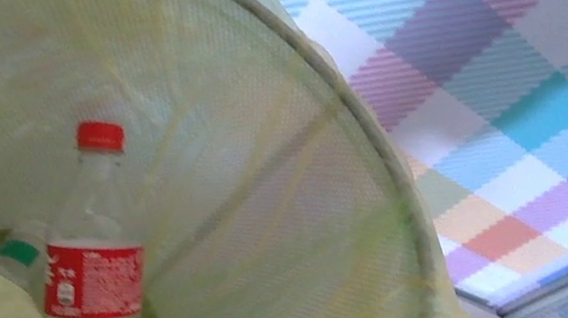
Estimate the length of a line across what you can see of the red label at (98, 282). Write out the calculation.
True size ≈ 5.8 cm
Edge pixels: (46, 281), (142, 284)
Apparent size = sqrt((142 - 46)^2 + (284 - 281)^2) = 96 px
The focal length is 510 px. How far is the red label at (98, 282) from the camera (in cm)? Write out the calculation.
Distance from the camera = focal length * true size / apparent size = 510 * 5.8 / 96 = 30.8 cm
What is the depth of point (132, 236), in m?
0.337
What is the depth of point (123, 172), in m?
0.366
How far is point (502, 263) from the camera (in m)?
0.839
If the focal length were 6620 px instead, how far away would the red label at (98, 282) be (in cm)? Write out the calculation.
Distance from the camera = focal length * true size / apparent size = 6620 * 5.8 / 96 = 400.0 cm
